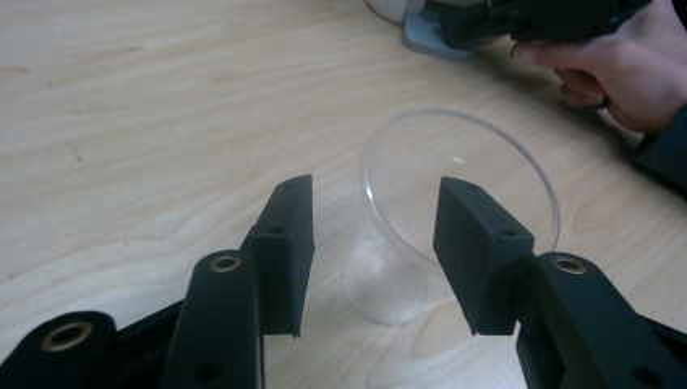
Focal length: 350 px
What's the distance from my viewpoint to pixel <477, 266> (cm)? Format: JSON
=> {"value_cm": 8.1}
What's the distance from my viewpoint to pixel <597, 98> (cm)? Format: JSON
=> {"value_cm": 27.4}
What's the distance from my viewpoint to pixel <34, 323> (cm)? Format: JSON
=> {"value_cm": 15.7}
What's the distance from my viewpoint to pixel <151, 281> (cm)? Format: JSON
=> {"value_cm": 17.5}
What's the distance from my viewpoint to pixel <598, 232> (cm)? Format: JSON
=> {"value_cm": 24.1}
